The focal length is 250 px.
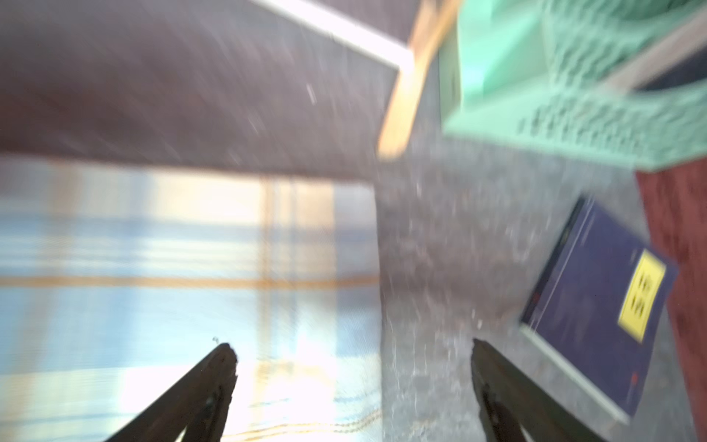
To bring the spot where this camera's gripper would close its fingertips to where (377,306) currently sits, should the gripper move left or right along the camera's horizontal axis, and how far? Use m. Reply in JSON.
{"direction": "right", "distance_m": 0.025}

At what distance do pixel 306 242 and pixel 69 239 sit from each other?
180 mm

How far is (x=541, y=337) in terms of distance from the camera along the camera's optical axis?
0.253 m

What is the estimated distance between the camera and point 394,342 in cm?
23.6

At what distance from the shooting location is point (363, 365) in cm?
20.8

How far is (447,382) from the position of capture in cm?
23.6

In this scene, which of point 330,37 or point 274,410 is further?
point 330,37

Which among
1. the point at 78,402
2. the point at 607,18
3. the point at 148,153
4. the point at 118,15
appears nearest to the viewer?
the point at 78,402

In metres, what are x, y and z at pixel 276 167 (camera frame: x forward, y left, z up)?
(0.253, 0.075, 0.047)

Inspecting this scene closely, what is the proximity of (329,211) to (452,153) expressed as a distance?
0.170 metres

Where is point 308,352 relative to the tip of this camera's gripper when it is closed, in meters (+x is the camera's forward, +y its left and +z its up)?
(0.109, 0.035, -0.054)

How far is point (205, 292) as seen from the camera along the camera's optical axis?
7.81 inches

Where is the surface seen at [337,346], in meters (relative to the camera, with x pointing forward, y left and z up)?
(0.209, 0.010, -0.102)

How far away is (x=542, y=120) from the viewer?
273mm

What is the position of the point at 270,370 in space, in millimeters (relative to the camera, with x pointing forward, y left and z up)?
(195, 62, -113)

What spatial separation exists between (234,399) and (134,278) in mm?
116

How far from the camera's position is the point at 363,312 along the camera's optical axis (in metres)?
0.221

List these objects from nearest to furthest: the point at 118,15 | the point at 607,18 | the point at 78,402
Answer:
the point at 78,402
the point at 118,15
the point at 607,18

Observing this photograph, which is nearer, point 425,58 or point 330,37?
point 425,58

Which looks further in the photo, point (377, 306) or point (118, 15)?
point (118, 15)

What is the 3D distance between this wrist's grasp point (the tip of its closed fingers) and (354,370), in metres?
0.130

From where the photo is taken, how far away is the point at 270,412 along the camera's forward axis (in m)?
0.188

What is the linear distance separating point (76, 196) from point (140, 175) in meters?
0.046

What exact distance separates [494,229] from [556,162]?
0.136 metres

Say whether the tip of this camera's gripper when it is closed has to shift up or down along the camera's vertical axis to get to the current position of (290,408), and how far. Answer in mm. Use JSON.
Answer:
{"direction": "down", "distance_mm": 87}

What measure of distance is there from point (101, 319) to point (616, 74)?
554 millimetres

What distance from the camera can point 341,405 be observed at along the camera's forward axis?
195 mm
